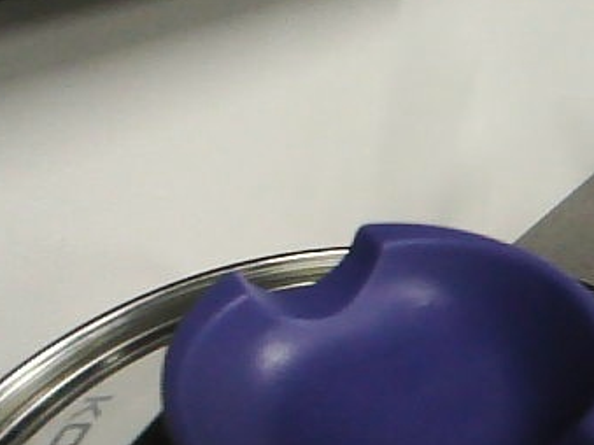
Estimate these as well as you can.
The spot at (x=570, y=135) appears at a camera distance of 29 in.
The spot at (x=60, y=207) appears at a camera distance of 14 in.
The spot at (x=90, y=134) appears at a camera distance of 14 in.
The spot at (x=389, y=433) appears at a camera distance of 5 in.
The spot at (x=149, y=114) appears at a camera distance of 15 in.
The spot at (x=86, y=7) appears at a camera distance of 14 in.
